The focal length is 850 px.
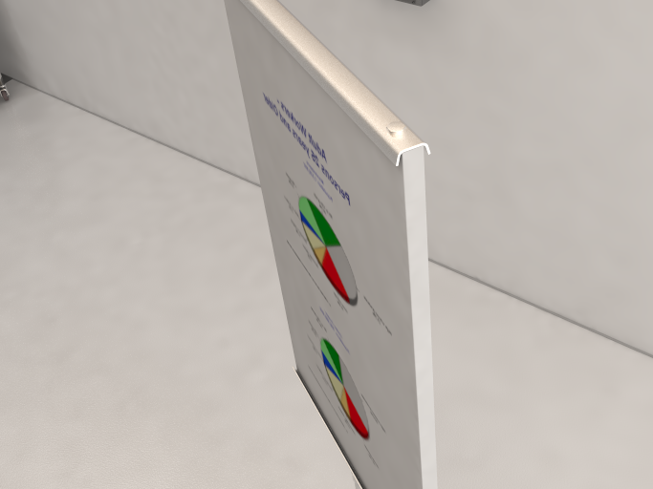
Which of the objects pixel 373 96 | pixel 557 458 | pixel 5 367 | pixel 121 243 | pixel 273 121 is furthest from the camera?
pixel 121 243

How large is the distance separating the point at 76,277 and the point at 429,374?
313 cm

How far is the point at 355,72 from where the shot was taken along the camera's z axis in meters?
3.48

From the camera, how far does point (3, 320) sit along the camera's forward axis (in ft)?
12.7

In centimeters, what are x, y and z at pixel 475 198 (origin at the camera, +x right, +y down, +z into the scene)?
(61, -19, 345)

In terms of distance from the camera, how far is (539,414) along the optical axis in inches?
125

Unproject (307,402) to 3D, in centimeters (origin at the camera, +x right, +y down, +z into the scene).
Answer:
(-8, 62, 334)

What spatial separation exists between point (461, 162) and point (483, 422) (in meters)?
1.01

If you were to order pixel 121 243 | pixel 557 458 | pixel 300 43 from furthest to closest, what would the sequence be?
pixel 121 243 > pixel 557 458 > pixel 300 43

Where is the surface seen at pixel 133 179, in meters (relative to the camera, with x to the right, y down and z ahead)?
(-1.06, -0.36, 4.61)

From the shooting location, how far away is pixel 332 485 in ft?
9.99

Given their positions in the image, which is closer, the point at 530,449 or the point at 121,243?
the point at 530,449

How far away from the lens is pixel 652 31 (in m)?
2.55

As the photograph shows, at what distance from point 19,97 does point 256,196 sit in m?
2.06

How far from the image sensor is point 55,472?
3.22 m

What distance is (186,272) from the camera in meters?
3.99

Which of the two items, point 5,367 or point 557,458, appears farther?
point 5,367

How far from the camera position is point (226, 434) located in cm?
326

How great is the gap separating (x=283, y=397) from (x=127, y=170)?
1902 millimetres

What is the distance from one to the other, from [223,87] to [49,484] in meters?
2.00

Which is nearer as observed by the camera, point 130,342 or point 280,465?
point 280,465

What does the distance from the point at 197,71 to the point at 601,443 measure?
2539 millimetres

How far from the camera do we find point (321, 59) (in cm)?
113
